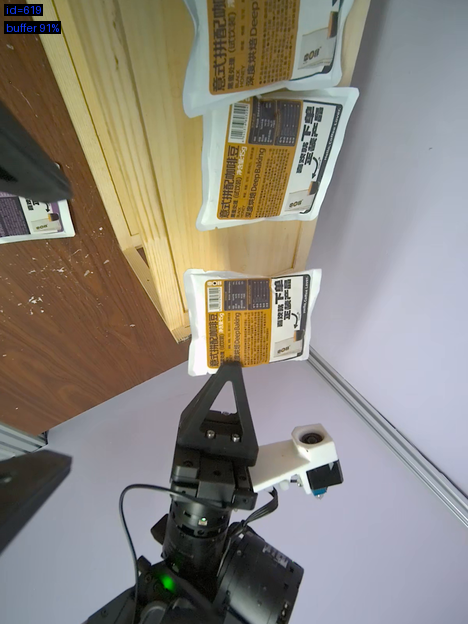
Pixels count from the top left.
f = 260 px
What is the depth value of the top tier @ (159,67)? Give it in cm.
15.3 cm
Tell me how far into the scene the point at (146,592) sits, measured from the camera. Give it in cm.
20.1 cm
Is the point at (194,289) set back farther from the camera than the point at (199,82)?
yes
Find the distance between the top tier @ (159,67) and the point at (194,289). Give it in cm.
14.0 cm
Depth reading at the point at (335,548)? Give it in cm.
50.5 cm
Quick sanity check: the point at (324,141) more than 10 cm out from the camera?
yes
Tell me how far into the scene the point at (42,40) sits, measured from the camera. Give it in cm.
24.4 cm
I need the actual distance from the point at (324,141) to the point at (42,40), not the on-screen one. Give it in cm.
26.5 cm
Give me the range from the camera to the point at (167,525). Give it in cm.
22.6 cm
